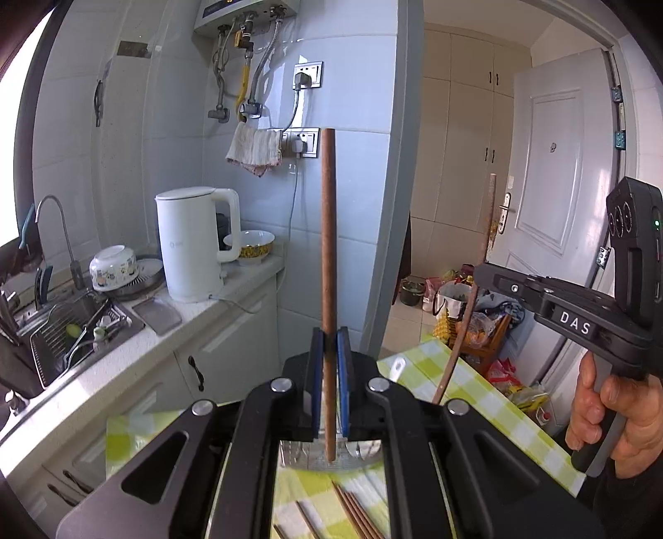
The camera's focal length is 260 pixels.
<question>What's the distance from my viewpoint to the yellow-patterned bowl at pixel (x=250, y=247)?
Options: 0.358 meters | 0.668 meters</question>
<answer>0.668 meters</answer>
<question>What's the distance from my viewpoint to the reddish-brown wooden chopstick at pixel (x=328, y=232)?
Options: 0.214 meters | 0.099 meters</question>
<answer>0.099 meters</answer>
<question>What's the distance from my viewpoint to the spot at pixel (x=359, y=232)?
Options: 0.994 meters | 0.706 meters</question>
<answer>0.706 meters</answer>
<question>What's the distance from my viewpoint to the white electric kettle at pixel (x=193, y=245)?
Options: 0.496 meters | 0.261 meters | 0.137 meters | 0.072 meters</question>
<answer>0.496 meters</answer>
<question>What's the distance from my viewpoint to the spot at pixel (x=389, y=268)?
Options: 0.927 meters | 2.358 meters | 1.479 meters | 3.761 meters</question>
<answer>0.927 meters</answer>
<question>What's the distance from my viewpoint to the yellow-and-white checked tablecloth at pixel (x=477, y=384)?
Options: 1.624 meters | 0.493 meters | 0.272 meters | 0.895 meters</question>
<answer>0.493 meters</answer>
